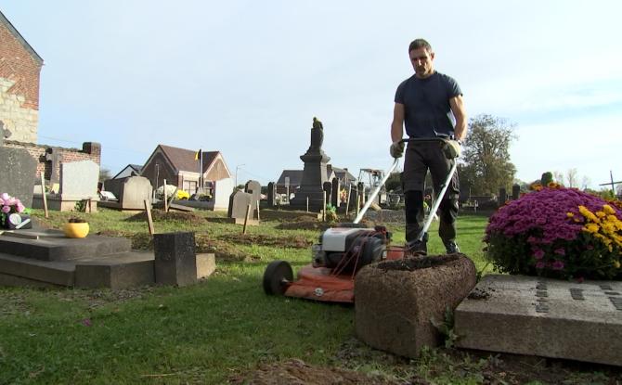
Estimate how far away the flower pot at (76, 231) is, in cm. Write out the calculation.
Endpoints: (63, 230), (89, 229)
Physical size ≈ 34.7 cm
Size in pixels = √((89 - 63)² + (230 - 229)²) = 26 px
Focal length ≈ 490 px
Depth = focal length · physical size / size in pixels = 490 · 34.7 / 26 = 654.0 cm
